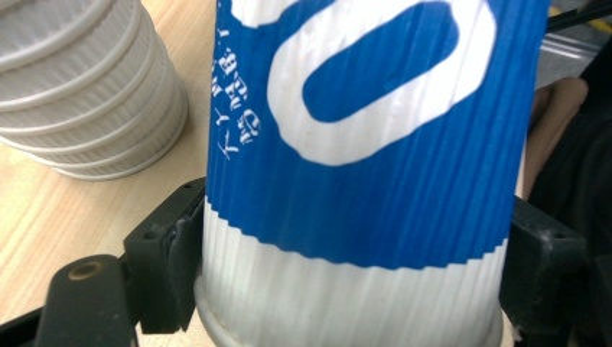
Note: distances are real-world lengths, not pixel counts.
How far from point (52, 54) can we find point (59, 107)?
0.073ft

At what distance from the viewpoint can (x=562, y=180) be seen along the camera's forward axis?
22.4cm

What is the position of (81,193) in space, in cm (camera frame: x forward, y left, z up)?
(14.9, 10.8, -1.0)

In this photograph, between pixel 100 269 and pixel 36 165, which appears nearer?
pixel 100 269

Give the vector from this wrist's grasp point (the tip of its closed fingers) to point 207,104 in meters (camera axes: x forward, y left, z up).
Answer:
(0.060, 0.064, 0.044)

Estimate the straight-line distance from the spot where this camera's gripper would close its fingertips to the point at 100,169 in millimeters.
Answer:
111

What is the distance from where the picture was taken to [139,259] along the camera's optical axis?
0.062m

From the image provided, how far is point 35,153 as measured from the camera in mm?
126

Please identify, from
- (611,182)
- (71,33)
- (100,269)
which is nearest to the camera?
(100,269)

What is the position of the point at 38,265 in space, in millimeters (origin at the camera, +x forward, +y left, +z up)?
(136, 117, -40)

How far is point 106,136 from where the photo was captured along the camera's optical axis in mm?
125

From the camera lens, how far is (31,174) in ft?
0.497

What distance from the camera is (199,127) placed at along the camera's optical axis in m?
0.166

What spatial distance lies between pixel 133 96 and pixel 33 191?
78 millimetres

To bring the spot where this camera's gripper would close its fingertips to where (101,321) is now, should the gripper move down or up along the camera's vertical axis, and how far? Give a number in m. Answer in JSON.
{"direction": "down", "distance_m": 0.016}

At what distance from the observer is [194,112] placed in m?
0.170

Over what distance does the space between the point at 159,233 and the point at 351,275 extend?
0.132 ft

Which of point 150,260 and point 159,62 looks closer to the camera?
point 150,260

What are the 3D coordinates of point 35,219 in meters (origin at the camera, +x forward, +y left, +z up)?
(0.143, 0.125, -0.021)

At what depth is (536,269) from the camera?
0.198 feet

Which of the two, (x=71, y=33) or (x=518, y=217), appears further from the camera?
(x=71, y=33)

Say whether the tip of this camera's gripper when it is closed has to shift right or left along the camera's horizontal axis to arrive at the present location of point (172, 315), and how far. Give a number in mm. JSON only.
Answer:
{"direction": "left", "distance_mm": 39}

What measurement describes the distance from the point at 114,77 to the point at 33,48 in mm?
27

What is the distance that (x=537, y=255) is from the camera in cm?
6.0

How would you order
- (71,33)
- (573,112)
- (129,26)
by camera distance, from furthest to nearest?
(573,112), (129,26), (71,33)

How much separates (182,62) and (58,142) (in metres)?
0.085

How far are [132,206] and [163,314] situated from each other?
9.9 centimetres
